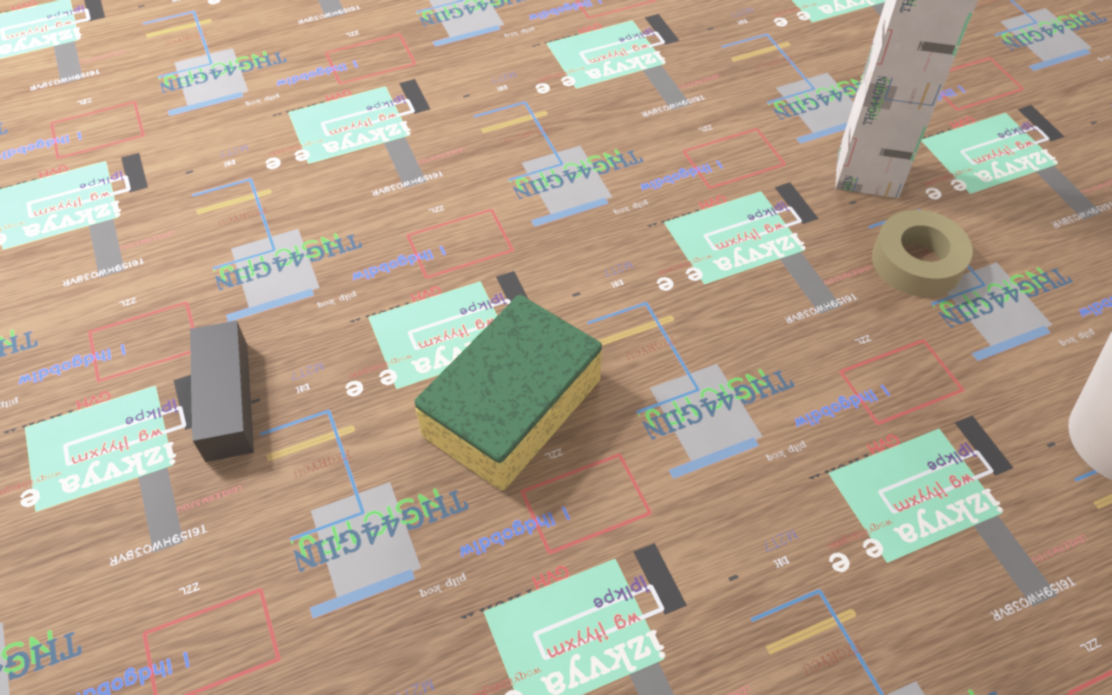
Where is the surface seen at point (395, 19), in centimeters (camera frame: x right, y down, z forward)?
(-13.3, -27.2, 81.8)

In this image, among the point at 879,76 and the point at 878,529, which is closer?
the point at 878,529

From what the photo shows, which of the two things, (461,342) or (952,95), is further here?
(952,95)

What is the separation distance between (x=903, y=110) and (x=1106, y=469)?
9.90 inches

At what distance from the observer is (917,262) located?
2.097 ft

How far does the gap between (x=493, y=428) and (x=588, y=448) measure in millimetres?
67

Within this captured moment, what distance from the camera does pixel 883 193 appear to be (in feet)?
2.287

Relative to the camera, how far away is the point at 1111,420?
1.760 ft

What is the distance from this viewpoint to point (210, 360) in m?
0.587

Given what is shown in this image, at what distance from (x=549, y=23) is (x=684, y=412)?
0.386 m

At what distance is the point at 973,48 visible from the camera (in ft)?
2.611

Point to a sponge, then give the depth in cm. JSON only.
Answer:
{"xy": [509, 391], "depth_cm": 55.8}

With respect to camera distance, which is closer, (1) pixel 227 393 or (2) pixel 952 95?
(1) pixel 227 393

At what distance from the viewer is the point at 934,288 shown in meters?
0.640

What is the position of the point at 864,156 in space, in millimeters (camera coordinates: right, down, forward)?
(211, -130, 675)

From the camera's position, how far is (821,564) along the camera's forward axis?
0.539m

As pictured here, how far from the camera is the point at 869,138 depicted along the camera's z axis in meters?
0.661

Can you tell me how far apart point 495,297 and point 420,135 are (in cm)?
16.7
